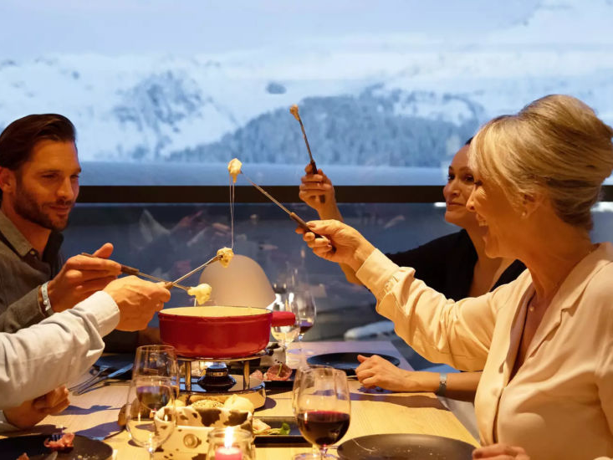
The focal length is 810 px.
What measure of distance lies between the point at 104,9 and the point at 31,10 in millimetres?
344

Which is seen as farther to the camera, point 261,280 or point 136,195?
point 136,195

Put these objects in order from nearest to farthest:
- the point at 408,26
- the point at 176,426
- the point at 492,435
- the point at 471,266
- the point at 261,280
the point at 176,426, the point at 492,435, the point at 261,280, the point at 471,266, the point at 408,26

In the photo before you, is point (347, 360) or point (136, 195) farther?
point (136, 195)

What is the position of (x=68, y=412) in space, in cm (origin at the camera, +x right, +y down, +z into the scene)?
(-59, 45, 197)

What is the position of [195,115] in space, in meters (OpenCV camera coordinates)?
(-0.54, -0.56, 3.91)

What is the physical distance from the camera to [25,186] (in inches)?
103

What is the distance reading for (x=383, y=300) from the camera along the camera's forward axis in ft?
7.28

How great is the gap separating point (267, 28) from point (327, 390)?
2.77 metres

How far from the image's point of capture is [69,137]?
271 cm

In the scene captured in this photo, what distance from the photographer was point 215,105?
12.9ft

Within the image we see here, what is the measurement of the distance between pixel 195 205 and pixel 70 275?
1841mm

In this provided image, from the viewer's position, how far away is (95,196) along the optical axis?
3375 millimetres

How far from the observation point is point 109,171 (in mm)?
3792

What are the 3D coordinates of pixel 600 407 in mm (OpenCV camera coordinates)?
(534, 324, 1514)

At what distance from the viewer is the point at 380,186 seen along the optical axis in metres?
3.62

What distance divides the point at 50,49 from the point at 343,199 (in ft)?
5.11

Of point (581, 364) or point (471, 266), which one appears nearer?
point (581, 364)

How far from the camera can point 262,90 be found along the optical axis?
3924mm

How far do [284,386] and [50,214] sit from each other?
100cm

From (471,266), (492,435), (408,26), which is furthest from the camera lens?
(408,26)

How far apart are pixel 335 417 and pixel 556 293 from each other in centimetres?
54

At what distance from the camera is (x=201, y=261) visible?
154 inches
